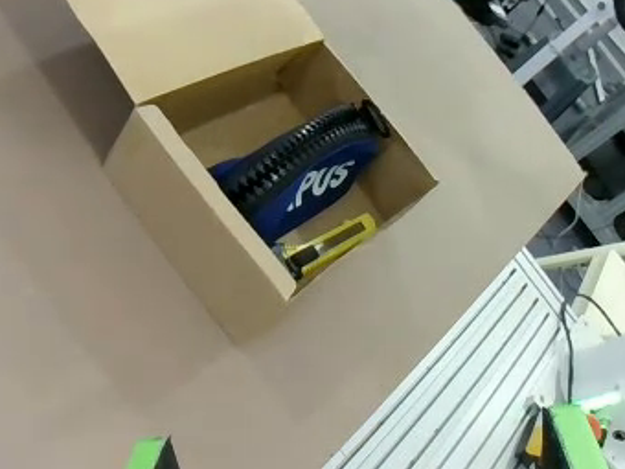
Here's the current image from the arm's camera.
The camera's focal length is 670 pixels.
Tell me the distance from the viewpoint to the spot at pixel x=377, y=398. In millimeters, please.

577 millimeters

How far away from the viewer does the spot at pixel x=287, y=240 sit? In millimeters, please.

610 millimeters

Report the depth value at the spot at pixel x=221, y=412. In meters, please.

0.489 meters

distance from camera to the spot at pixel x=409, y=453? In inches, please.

28.6 inches

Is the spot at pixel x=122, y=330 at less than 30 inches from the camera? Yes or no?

yes

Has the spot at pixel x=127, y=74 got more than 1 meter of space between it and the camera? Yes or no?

no

